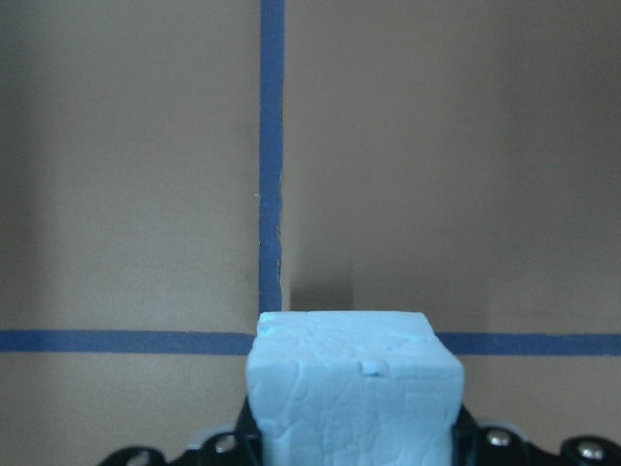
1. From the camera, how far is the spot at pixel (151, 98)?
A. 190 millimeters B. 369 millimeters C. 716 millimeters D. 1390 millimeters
A. 190 millimeters
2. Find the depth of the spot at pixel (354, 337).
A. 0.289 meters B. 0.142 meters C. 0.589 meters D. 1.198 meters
B. 0.142 meters
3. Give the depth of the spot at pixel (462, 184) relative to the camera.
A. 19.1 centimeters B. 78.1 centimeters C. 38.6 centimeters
A. 19.1 centimeters
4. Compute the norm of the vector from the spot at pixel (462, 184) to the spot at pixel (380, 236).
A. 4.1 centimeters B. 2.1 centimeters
A. 4.1 centimeters
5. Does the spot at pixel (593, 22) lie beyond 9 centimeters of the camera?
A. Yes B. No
A. Yes
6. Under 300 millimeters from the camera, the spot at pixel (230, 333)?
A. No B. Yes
B. Yes
